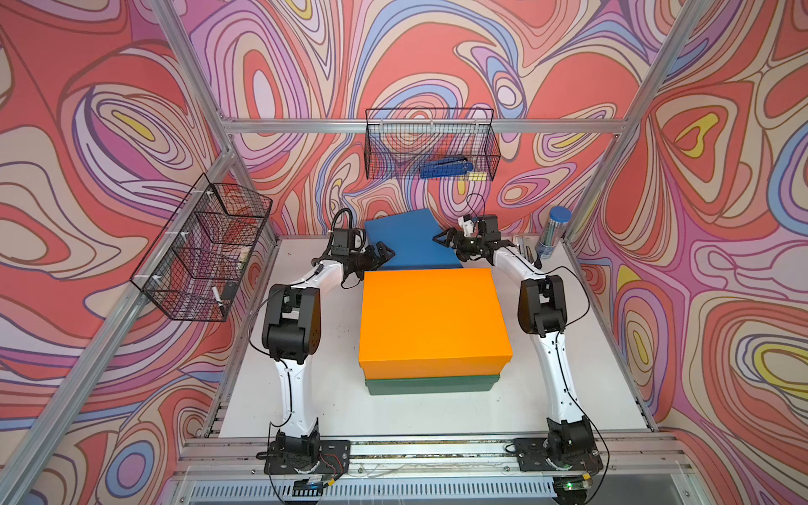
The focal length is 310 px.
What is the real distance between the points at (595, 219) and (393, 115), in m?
0.786
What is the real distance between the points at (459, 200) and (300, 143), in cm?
57.9
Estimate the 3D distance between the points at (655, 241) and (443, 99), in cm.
69.5
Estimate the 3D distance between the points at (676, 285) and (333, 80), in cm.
103.1
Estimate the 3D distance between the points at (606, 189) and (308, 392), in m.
1.092
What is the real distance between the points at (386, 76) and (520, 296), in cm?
67.8
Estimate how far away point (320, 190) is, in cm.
110.8
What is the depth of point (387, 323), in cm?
72.1
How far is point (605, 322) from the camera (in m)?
1.037
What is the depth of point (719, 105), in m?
0.652
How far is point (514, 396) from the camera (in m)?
0.845
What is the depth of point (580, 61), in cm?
80.3
